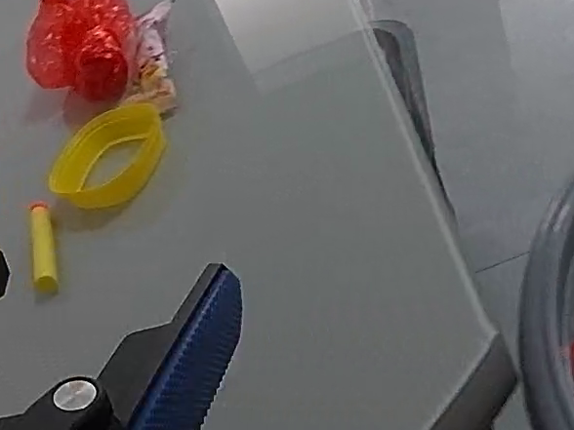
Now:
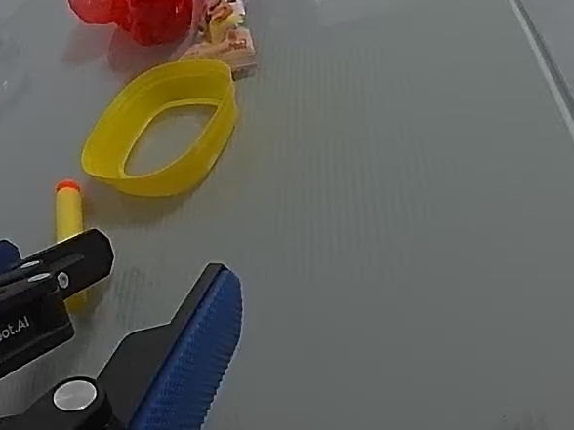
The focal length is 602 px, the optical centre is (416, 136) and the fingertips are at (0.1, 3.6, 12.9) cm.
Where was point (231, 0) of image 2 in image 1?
[157, 59]
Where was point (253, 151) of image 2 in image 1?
[180, 172]
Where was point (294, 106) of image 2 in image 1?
[208, 134]
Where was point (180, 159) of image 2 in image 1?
[122, 173]
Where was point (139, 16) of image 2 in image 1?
[86, 76]
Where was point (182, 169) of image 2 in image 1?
[123, 181]
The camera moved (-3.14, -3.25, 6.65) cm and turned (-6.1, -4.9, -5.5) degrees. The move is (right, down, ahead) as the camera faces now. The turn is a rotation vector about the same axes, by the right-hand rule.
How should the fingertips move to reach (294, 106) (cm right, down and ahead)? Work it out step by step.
In image 1: (208, 134)
Lens distortion: small
With the camera's turn undone = (208, 134) rotated by (6.1, 4.9, 5.5) degrees = (267, 53)
Disparity in y = 53 - 106 = -53 px
Pixels from centre = 53 - 136 = -83 px
Depth = (focal length * move down - pixels from centre * move ahead) / disparity = (602 * (-3.25) - (-83) * 6.65) / (-53) = (-1956.5 - (-551.95)) / (-53) = -1404.55 / (-53) = 26.5 cm
Right of the camera = (x - centre x) * depth / focal length = (294 - 416) * 26.5 / 602 = -5.4 cm
Down from the camera = (y - centre y) * depth / focal length = (106 - 136) * 26.5 / 602 = -1.3 cm
Offset = (right, down, depth) - fingertips = (-5.4, -1.3, 26.5) - (0.1, 3.6, 12.9) = (-5.5, -4.9, 13.6) cm
Between the fingers? no
